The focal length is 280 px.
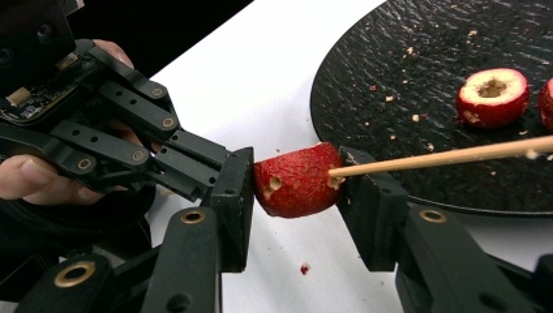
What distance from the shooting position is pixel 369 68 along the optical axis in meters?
0.210

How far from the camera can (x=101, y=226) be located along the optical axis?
205 millimetres

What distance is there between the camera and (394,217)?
73mm

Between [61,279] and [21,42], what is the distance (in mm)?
124

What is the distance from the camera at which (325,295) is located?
140mm

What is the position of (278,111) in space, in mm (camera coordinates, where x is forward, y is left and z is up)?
(257, -2, 41)

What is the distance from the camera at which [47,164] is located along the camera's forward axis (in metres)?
0.139

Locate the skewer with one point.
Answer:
(445, 157)

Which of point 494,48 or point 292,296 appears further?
point 494,48

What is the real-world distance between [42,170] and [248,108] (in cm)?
17.8

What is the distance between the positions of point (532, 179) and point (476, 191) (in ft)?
0.066

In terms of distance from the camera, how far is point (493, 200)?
0.111m

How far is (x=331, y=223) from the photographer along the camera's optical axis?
16.3 cm

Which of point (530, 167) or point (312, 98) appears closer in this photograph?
point (530, 167)

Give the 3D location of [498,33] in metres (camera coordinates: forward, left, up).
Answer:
(0.176, -0.139, 0.077)

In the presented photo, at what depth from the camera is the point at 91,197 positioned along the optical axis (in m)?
0.188

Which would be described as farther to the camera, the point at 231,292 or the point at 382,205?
the point at 231,292

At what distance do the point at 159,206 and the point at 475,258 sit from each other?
0.808 ft
